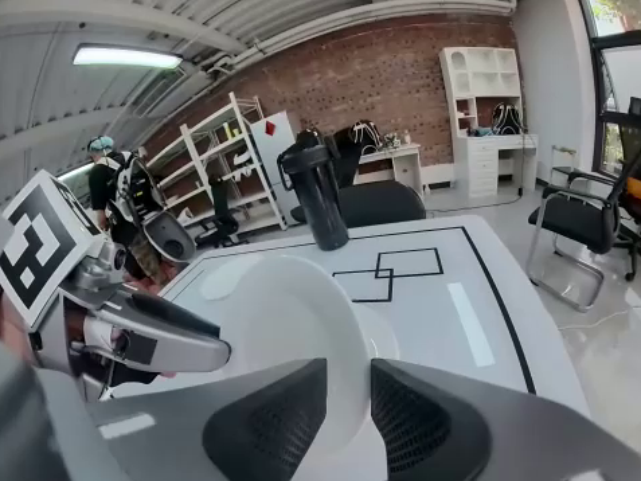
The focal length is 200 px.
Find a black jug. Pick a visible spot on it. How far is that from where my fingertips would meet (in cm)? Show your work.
Where the fingertips would meet: at (335, 353), depth ≈ 10.7 cm
Black jug: at (308, 163), depth ≈ 29.4 cm
Forward = object depth - fingertip depth = 29.4 - 10.7 = 18.7 cm
Right of the fingertips ≈ -5.4 cm
Down from the fingertips ≈ -19.9 cm
Straight-line distance = sqrt(forward^2 + right^2 + down^2) = sqrt(18.7^2 + (-5.4)^2 + (-19.9)^2) = 27.8 cm
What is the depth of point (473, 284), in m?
0.232
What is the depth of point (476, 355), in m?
0.161
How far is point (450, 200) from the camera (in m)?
2.387
